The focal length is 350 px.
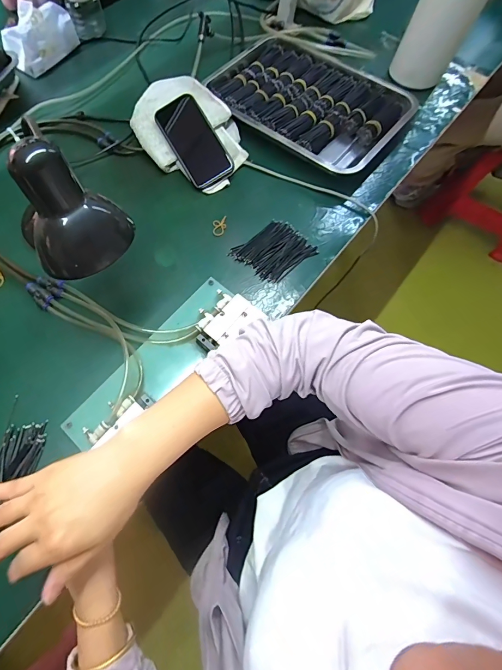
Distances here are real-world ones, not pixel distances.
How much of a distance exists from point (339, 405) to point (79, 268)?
296 millimetres

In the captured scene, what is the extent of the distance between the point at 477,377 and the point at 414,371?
0.128 feet

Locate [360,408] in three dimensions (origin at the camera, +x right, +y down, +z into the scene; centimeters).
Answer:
(8.9, 5.8, 32.5)

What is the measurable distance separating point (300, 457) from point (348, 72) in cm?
72.3

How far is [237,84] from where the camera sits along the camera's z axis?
2.096 feet

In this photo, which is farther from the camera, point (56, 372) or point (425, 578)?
point (56, 372)

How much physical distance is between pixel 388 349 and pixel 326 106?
537 millimetres

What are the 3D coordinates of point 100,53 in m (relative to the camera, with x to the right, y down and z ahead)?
(-0.340, -0.638, 0.681)

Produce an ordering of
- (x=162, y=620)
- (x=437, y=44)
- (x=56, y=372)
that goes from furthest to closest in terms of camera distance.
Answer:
(x=162, y=620) > (x=437, y=44) > (x=56, y=372)

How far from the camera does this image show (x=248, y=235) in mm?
554

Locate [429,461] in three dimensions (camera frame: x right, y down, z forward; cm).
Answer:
(12.4, 8.6, 28.6)

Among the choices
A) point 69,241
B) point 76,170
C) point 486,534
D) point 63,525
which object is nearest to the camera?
point 486,534

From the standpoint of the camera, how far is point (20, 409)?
43.3 cm

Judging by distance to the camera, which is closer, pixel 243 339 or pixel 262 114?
pixel 243 339

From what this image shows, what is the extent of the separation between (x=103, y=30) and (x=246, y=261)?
2.301 feet

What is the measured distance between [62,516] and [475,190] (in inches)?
72.93

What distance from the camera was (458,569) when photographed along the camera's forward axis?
0.24 m

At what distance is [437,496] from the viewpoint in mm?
268

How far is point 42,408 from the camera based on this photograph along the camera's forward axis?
439 mm

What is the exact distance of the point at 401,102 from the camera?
0.64 metres

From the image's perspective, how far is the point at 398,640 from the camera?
24.1 centimetres

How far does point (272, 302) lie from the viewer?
1.706 feet

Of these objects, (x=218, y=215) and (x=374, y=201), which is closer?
(x=218, y=215)
